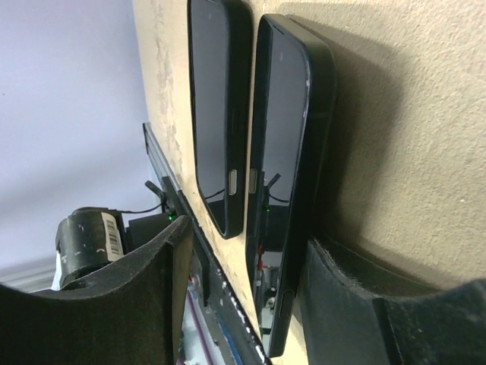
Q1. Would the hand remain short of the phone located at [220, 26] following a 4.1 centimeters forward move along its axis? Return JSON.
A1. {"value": true}

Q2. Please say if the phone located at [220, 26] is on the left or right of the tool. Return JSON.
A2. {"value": "left"}

